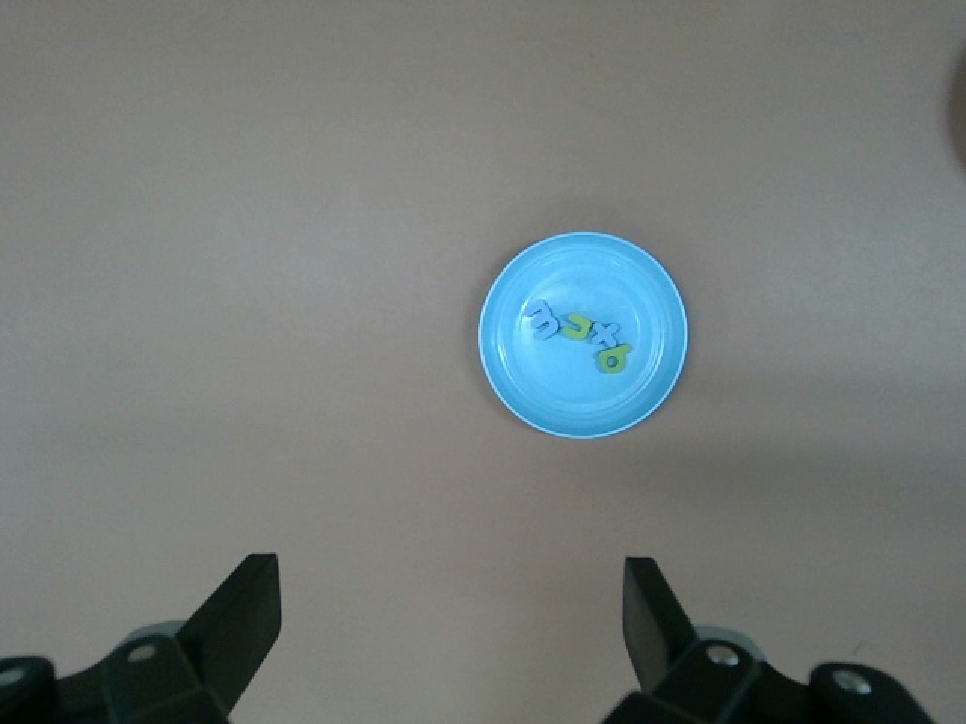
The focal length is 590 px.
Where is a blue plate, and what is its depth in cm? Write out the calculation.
Pixel: (581, 320)
Edge pixels: (479, 335), (687, 335)
Apparent size = 687 - 479 = 208 px
True size ≈ 20.0 cm
Distance from the camera = focal length * true size / apparent size = 590 * 20.0 / 208 = 56.7 cm
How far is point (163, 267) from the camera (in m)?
0.619
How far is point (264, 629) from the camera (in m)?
0.142
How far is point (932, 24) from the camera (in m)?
0.538
